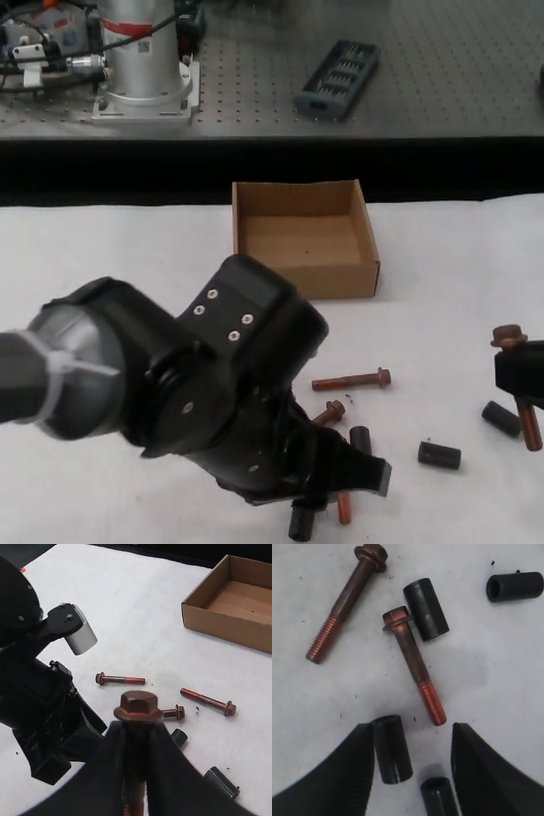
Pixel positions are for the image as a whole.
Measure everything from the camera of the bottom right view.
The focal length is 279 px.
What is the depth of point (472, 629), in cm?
18.2
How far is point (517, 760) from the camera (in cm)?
18.7
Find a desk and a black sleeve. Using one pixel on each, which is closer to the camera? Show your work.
Desk: at (523, 686), depth ≈ 19.1 cm
Black sleeve: at (391, 749), depth ≈ 14.7 cm
Depths: 14.7 < 19.1
Closer: black sleeve
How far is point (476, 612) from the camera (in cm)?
18.3
